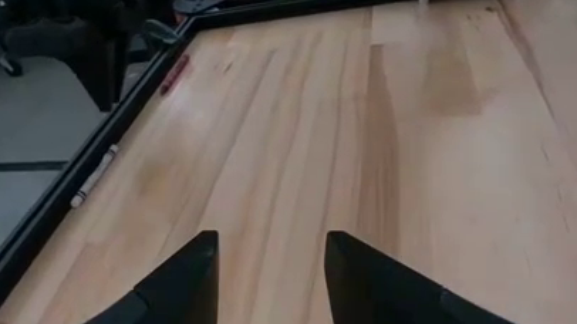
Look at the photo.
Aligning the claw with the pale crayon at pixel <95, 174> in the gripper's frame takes 14.5 cm to the left and 9.1 cm down.
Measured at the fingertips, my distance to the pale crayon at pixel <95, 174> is 35.3 cm.
